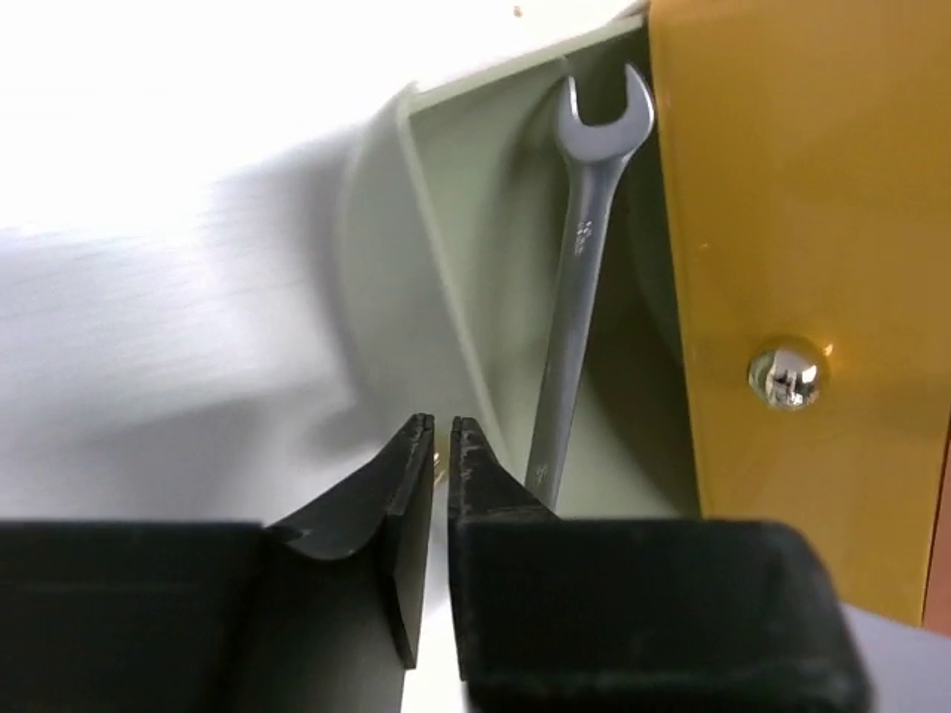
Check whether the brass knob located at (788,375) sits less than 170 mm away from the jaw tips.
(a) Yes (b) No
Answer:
a
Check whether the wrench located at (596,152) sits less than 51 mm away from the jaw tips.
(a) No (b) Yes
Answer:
a
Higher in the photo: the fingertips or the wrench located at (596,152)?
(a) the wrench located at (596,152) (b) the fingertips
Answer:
a
